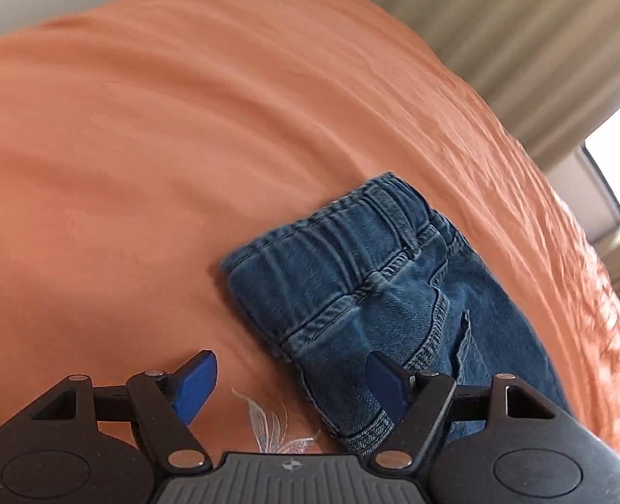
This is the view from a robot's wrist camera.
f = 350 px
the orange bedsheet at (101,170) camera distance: 16.2 centimetres.
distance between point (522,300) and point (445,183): 17.6 centimetres.
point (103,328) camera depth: 13.0 centimetres.
